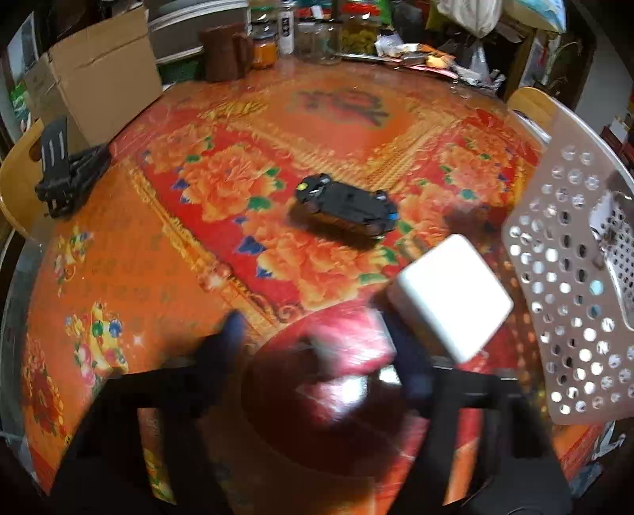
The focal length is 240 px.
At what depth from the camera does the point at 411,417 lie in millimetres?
103

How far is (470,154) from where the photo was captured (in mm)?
236

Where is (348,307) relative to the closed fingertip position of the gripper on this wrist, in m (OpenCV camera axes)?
(0.022, 0.000, 0.010)

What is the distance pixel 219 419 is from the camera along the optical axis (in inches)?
4.03

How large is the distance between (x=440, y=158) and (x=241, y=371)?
266mm

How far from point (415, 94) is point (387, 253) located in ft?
1.134

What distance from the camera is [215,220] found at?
0.175m

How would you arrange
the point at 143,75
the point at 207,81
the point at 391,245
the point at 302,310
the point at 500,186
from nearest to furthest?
the point at 302,310, the point at 391,245, the point at 500,186, the point at 143,75, the point at 207,81

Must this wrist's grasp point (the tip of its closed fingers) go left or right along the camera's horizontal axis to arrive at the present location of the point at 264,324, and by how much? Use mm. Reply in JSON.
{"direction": "left", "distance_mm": 26}

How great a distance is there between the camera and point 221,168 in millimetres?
208

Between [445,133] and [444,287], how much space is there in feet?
0.830

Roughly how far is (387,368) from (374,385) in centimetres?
1.2

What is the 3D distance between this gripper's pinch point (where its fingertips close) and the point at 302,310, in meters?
0.010

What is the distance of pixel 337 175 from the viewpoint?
201 mm

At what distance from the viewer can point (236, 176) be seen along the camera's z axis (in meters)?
0.201

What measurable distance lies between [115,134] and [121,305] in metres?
0.315

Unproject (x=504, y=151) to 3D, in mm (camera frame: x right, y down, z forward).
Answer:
(289, -145, 255)

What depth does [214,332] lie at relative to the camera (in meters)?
0.130

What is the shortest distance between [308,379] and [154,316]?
105 millimetres

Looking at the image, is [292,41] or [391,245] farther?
[292,41]

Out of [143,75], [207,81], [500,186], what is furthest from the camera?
[207,81]

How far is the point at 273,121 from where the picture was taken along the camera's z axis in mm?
254

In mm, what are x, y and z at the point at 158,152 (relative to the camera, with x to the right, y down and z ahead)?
(-179, -113, 230)

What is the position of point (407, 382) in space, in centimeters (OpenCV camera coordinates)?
(3.5, 4.8, 7.4)

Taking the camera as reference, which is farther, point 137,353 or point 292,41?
point 292,41

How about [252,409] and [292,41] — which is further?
[292,41]

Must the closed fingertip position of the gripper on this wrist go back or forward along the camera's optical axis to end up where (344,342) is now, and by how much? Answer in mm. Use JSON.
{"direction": "back", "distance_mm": 35}
